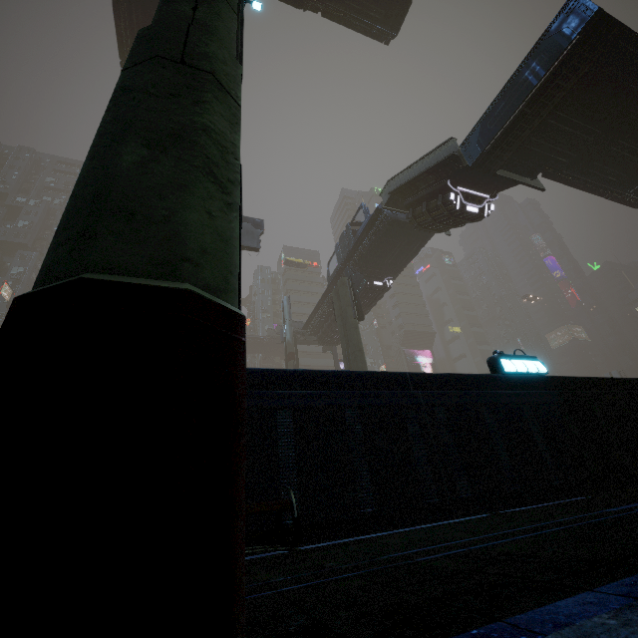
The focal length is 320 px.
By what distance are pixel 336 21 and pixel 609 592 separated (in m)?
31.0

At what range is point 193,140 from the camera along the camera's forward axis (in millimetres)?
1719

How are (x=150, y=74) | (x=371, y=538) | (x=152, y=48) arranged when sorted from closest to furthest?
(x=150, y=74), (x=152, y=48), (x=371, y=538)

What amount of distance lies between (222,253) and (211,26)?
2409 millimetres

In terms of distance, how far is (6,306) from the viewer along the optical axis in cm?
5084

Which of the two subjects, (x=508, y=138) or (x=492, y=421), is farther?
(x=508, y=138)

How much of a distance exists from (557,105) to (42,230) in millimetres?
81984

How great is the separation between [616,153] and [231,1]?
21.4m

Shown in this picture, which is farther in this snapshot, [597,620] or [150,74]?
[150,74]

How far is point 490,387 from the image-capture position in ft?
18.1

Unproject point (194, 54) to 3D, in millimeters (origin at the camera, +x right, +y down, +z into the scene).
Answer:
(-849, -1810, 2182)

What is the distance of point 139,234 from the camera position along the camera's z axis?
130cm

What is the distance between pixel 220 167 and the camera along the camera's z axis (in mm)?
1783

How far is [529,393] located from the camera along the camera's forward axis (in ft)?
18.2

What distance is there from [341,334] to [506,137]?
14845 mm

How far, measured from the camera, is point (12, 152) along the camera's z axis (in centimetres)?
6969

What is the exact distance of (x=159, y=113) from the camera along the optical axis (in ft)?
5.69

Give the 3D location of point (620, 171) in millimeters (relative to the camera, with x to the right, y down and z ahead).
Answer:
(16454, -8023, 17406)

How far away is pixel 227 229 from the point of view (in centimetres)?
162

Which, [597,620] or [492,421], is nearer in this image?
[597,620]

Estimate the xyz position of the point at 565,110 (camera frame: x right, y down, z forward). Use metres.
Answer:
(10.89, -9.22, 14.09)

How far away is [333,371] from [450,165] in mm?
16483

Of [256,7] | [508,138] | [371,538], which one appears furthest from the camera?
[508,138]
